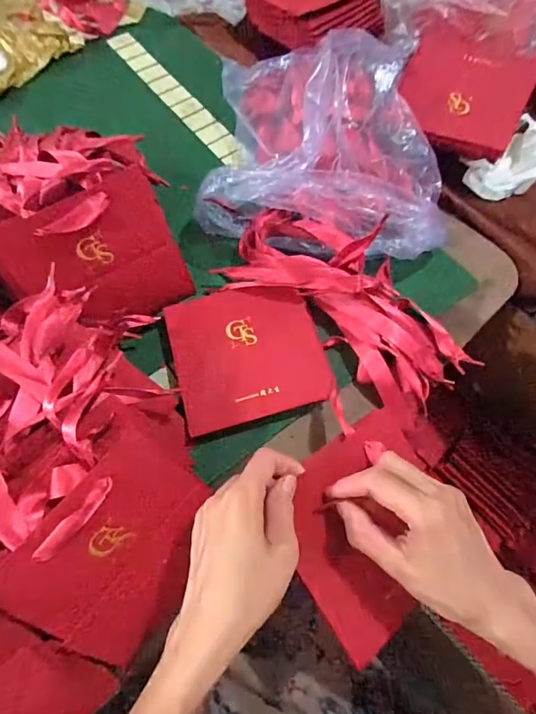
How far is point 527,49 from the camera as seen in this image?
1.844 ft

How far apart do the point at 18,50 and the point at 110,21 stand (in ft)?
0.473

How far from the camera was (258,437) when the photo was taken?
1.324ft

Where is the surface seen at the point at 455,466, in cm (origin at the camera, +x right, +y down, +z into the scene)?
(28.4, 16.6, 63.8)

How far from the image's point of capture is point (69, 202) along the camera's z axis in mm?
361

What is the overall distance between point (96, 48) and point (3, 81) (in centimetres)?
14.1

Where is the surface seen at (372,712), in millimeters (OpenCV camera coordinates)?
(102, 345, 409)

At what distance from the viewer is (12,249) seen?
359mm

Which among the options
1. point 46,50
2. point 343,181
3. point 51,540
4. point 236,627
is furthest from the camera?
point 46,50

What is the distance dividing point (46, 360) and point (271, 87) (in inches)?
17.16

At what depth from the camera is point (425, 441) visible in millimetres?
646

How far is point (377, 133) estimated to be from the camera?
484mm

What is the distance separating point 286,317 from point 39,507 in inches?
10.25

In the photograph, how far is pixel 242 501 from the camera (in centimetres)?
27.6

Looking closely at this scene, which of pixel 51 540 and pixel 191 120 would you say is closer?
pixel 51 540

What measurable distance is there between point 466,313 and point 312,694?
40.9cm

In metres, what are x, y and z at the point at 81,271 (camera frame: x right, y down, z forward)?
(-0.171, -0.078, 0.387)

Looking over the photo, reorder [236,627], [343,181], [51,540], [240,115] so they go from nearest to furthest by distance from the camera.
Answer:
1. [236,627]
2. [51,540]
3. [343,181]
4. [240,115]

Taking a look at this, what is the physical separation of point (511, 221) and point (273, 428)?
0.386m

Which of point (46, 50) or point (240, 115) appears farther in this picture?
point (46, 50)

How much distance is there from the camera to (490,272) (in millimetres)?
470

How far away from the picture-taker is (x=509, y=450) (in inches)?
25.69
